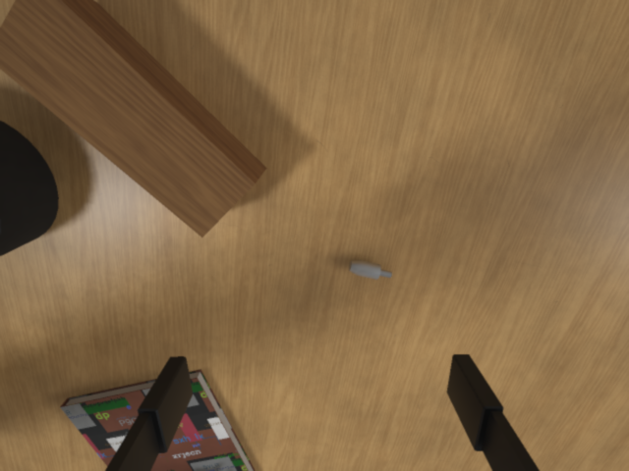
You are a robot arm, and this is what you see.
1. Check which of the point at (450,118) and the book at (193,439) is farther from the camera.
The book at (193,439).
2. Estimate how far from the lens the block at (127,107) is.
~0.171 metres.
3. Which has the larger depth value, the point at (315,362) or the plug at (368,270)?
The point at (315,362).
